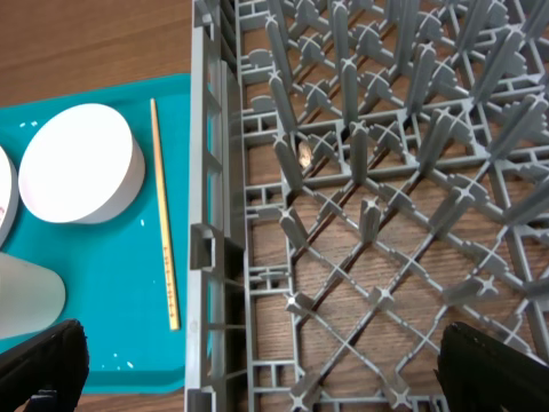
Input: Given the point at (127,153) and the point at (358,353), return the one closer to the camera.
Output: The point at (358,353).
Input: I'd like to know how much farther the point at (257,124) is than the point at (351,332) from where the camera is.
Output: Approx. 6.6 centimeters.
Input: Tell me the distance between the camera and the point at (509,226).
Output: Approx. 27.3 centimeters.
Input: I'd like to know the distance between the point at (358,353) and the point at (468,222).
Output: Approx. 13.3 centimeters.
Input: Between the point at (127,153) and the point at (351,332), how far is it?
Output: Approx. 24.6 centimeters.
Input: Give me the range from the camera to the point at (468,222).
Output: Approx. 29.5 centimeters.
